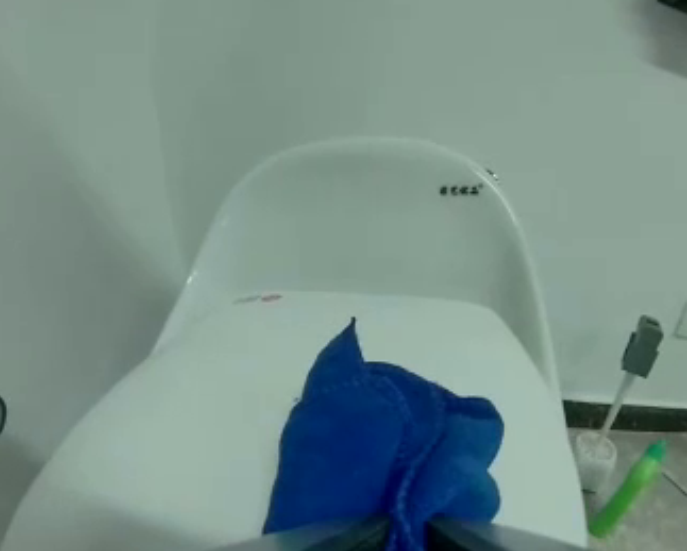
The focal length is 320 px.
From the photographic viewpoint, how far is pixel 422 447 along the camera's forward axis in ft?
0.328

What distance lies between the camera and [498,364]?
0.739 ft

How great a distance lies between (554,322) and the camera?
60.5 centimetres

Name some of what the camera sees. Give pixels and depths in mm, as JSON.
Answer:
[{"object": "blue cloth", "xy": [383, 462], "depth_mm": 100}]

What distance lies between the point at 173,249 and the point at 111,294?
204mm

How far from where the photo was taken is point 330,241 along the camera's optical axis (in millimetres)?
399

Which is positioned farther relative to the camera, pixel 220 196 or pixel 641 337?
pixel 220 196

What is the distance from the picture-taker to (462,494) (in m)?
0.088

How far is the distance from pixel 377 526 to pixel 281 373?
6.79 inches

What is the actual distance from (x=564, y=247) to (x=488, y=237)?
14.07 inches

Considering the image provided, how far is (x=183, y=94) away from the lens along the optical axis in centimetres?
72.7

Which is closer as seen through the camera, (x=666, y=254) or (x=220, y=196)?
(x=666, y=254)

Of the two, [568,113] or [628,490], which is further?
[568,113]

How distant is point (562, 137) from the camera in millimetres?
515

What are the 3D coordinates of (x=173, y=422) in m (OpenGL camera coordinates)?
(-0.126, -0.098, -0.207)

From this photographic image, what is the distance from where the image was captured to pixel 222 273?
402 mm

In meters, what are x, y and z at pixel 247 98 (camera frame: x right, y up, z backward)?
(-0.212, 0.383, -0.688)

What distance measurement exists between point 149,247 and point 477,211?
2.450 feet
